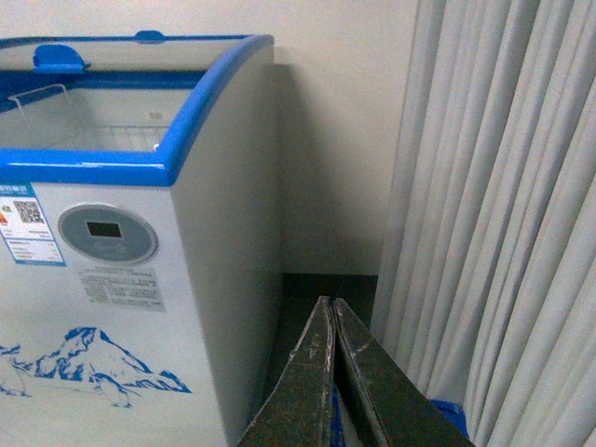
The estimated depth of the surface at <222, 72> from the camera is 51 centimeters.
Along the camera's viewing axis, the surface at <464, 97> is 53 centimeters out.
The z-distance from the camera to the surface at <433, 186> is 65 centimeters.
From where the picture was taken, the surface at <410, 357> is about 83 centimeters away.
The surface at <157, 311> lies at roughly 47 centimeters from the camera.
